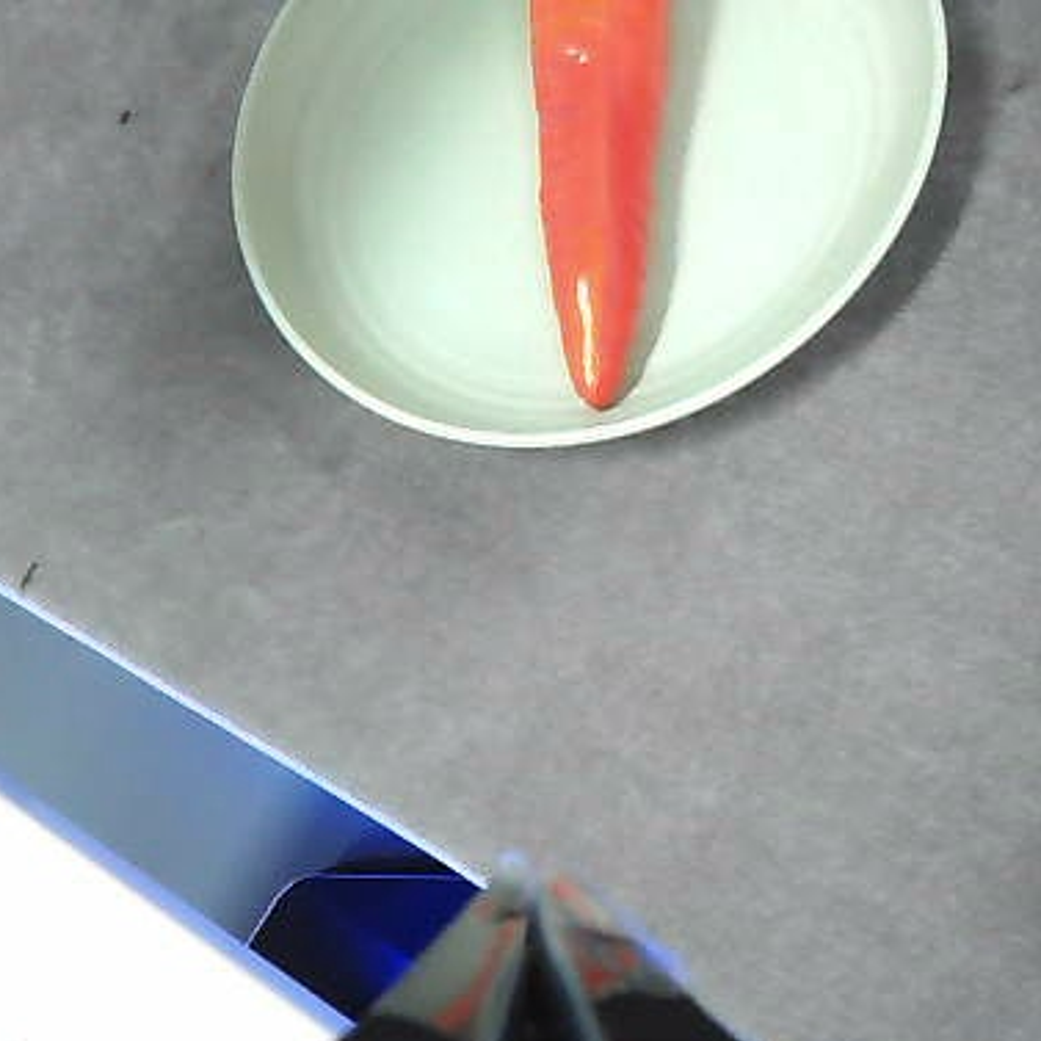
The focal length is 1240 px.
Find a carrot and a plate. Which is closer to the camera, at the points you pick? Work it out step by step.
Carrot: pixel (597, 48), depth: about 34.4 cm
Plate: pixel (387, 125), depth: about 38.6 cm
Compare the depths: 34.4 < 38.6
Answer: carrot
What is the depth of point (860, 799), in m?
0.302
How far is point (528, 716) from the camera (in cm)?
33.0
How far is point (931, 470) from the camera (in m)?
0.317
